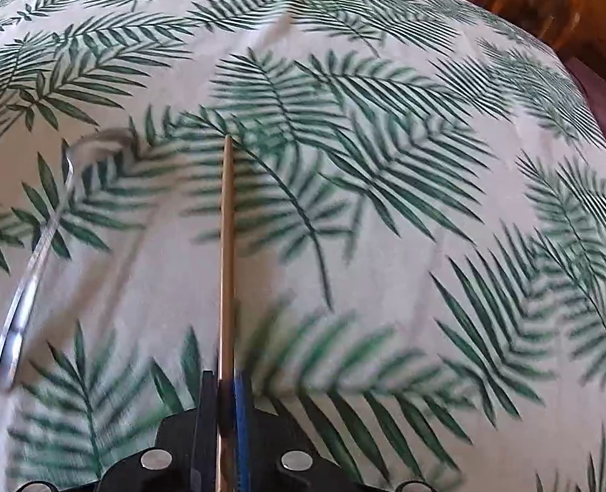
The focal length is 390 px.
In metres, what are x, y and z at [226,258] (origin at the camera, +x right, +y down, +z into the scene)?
(-0.029, 0.005, 0.148)

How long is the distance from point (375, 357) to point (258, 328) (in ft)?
0.152

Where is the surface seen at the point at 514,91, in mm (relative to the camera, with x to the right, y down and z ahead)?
(202, -145, 299)

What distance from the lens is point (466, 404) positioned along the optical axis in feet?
0.453

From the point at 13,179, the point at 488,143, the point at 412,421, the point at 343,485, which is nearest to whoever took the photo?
the point at 343,485

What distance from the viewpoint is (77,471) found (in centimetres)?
9.7

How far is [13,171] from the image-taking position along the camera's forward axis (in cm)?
15.7

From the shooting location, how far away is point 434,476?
12.1 centimetres

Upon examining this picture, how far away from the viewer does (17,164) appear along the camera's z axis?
160 millimetres

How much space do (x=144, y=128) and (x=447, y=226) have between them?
16.2cm

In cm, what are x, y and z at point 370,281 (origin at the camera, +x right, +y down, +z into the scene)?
(2.8, 1.4, 15.9)

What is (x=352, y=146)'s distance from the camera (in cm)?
20.2

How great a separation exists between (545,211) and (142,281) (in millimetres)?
236

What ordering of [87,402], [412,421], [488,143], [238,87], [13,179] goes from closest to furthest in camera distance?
[87,402], [412,421], [13,179], [238,87], [488,143]

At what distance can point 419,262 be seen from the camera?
16.9cm

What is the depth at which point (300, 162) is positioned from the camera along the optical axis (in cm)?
18.8

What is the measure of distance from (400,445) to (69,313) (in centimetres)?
13.5

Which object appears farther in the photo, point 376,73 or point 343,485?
point 376,73

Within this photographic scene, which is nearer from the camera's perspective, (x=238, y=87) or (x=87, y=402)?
(x=87, y=402)

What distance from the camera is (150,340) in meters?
0.128

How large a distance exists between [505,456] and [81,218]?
21.1 centimetres

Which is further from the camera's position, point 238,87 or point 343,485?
point 238,87

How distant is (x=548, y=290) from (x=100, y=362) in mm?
217
